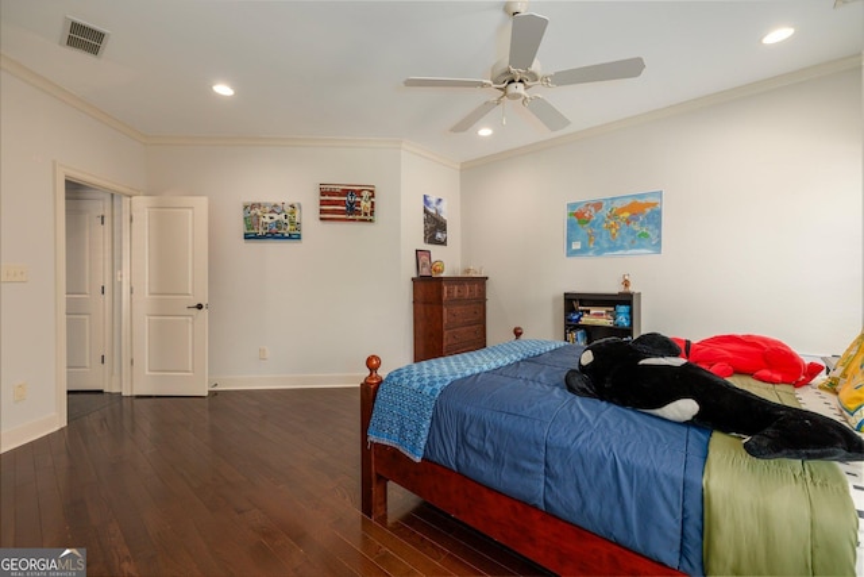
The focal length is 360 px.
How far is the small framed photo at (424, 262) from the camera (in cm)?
439.5
